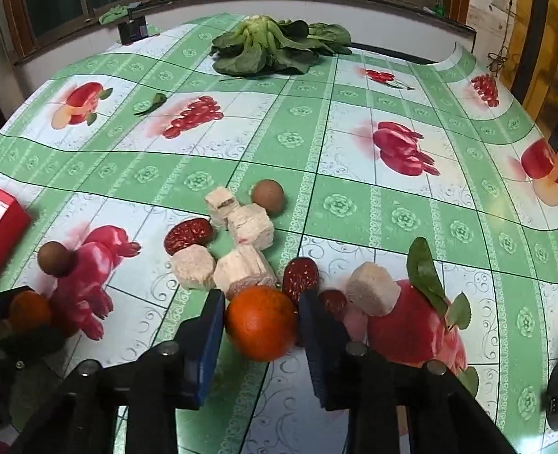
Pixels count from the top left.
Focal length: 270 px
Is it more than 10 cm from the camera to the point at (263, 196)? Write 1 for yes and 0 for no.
1

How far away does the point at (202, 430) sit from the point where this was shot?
Approx. 9.4 cm

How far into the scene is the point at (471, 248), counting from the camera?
Approx. 15.8 cm

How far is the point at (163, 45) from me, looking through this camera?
Approx. 32.7 cm

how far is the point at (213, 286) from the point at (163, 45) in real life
Approx. 39.3 cm

